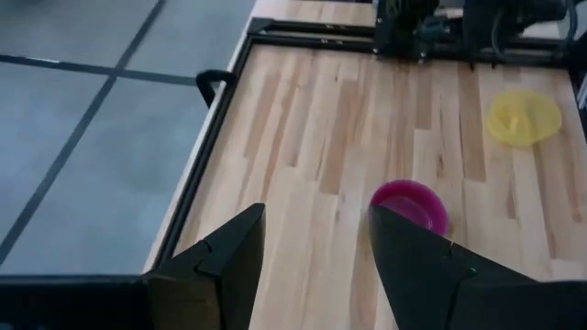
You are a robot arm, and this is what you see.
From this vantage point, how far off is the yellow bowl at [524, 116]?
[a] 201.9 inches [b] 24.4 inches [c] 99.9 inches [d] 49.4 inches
b

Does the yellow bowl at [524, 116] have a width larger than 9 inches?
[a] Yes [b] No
b

